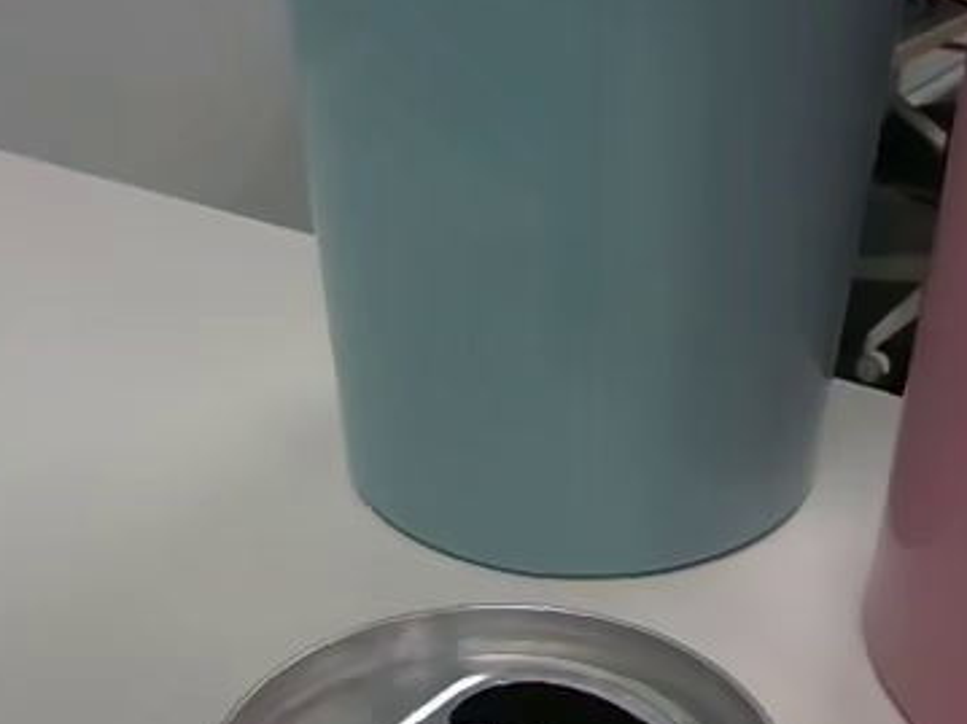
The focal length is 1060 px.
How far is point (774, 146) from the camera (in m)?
0.225
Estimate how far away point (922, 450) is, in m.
0.217
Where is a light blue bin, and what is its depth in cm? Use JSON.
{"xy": [593, 41], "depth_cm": 20.5}
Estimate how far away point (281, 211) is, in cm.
165.4
